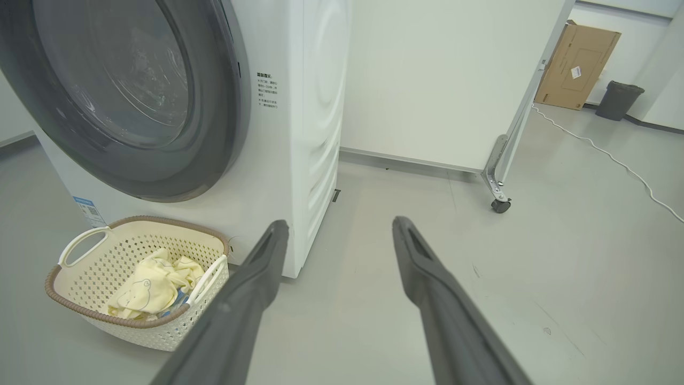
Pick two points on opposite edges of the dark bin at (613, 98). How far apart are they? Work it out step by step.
True size ≈ 24.8 cm
Opposite edges: (604, 94), (630, 106)
Size in the image = √((630 − 604)² + (106 − 94)²) = 29 px
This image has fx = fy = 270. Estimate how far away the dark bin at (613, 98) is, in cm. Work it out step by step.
Distance from the camera = focal length × true size / size in the image = 270 × 24.8 / 29 = 230.9 cm
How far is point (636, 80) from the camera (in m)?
2.411
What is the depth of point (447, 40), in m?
0.845
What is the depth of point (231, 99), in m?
0.354
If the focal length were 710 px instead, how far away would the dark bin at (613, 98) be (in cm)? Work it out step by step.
Distance from the camera = focal length × true size / size in the image = 710 × 24.8 / 29 = 607.2 cm
